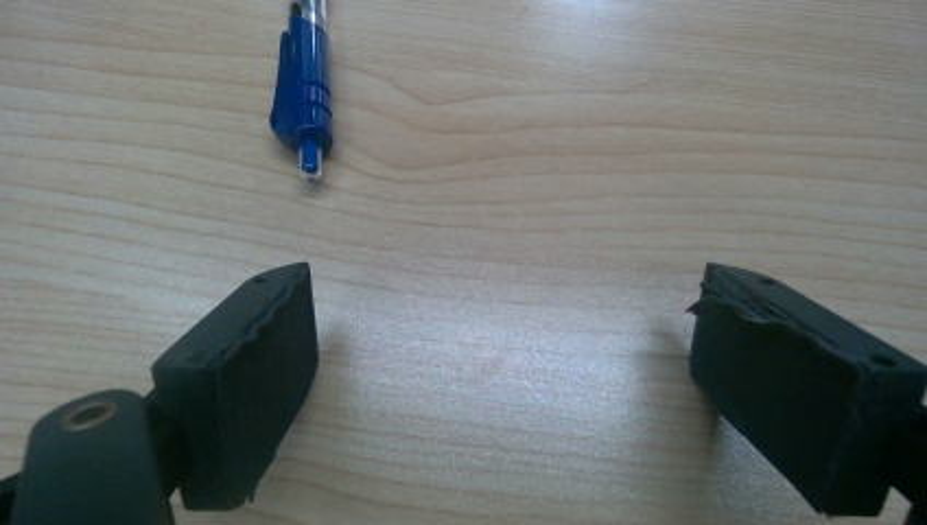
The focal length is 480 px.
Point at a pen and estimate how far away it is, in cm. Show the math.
Location: (304, 82)
Endpoints: (276, 89), (329, 89)
Apparent size = 329 - 276 = 53 px
Real size ~ 1.5 cm
Distance = focal length * real size / apparent size = 480 * 1.5 / 53 = 13.6 cm
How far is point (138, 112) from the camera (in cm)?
13.9
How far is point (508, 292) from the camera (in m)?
0.113
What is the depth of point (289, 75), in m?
0.133
